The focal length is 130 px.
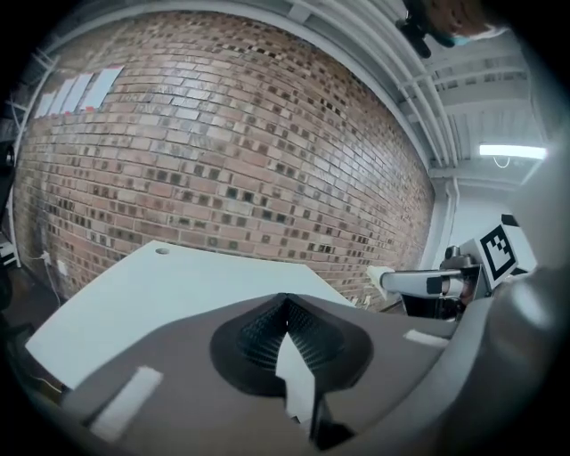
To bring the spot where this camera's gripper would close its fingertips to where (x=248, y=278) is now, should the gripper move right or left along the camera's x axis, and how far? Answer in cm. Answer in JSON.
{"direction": "left", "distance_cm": 13.6}

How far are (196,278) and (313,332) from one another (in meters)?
0.42

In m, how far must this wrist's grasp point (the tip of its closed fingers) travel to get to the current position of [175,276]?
0.41

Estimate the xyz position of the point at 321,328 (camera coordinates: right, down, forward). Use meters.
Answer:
(0.022, 0.059, 0.066)

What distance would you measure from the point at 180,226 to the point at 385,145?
162.3cm

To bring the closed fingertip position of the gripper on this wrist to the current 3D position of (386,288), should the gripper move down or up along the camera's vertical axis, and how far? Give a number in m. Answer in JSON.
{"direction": "down", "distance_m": 0.028}

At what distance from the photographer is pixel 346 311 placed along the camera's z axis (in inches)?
2.90

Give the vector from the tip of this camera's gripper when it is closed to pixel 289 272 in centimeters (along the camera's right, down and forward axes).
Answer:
(1.6, 16.3, 51.1)

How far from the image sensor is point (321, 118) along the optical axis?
0.66 metres

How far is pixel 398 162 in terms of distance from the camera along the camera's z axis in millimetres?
1058

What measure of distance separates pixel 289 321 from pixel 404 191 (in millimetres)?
1801

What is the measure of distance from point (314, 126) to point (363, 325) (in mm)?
886

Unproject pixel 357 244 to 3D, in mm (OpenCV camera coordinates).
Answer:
(573, 136, 963)

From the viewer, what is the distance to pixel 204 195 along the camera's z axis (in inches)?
20.97

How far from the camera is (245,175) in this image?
1.913 ft

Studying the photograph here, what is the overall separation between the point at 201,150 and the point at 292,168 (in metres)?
0.44

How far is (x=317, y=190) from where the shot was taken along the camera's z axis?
738mm

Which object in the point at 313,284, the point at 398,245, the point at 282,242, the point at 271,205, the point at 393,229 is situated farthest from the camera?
the point at 398,245

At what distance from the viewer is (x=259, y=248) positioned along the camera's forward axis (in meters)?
0.68

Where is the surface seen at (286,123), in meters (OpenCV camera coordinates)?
(0.012, -0.543, 0.598)

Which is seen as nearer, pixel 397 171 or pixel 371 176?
pixel 371 176

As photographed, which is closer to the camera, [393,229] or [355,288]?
[355,288]

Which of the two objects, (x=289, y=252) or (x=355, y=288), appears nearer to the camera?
(x=289, y=252)

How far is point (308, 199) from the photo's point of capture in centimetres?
72.8

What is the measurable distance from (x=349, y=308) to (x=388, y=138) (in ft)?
5.18

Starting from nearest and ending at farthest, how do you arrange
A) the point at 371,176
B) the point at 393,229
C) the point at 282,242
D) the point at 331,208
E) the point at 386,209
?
the point at 282,242
the point at 331,208
the point at 371,176
the point at 386,209
the point at 393,229

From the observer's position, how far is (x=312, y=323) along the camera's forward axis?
7.3 centimetres
